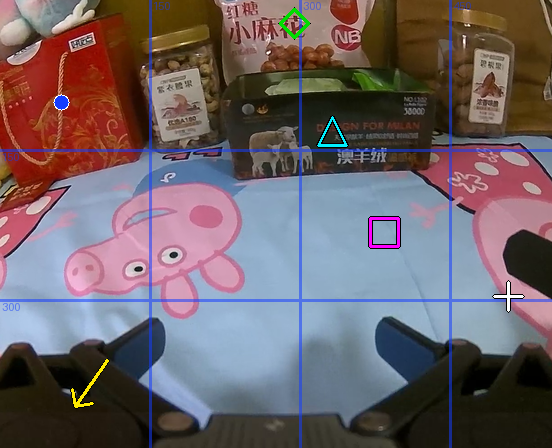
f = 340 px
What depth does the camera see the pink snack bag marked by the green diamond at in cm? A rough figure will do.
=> 37 cm
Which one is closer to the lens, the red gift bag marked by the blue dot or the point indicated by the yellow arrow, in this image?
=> the point indicated by the yellow arrow
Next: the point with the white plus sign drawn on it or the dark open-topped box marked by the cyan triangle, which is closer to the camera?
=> the point with the white plus sign drawn on it
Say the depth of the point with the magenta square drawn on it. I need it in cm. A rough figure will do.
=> 25 cm
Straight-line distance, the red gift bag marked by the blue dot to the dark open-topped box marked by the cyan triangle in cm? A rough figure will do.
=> 32 cm
